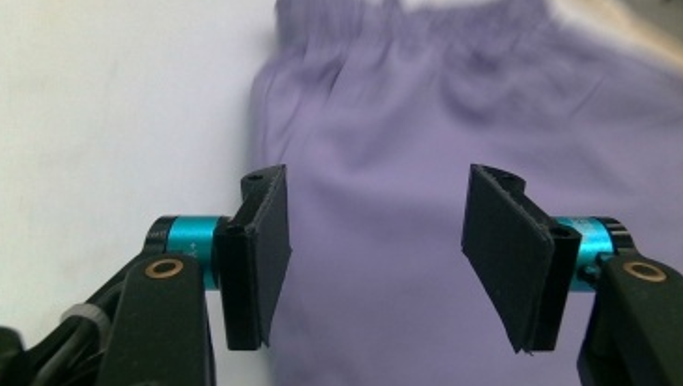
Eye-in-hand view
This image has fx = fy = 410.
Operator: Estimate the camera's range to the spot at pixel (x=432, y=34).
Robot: About 35 cm.
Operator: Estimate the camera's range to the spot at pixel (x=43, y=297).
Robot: About 14 cm.
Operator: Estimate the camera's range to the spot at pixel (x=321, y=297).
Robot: About 17 cm.
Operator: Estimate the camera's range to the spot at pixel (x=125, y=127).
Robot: About 20 cm.
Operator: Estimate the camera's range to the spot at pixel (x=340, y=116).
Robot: About 24 cm.
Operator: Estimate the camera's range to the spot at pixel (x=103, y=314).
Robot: About 7 cm.
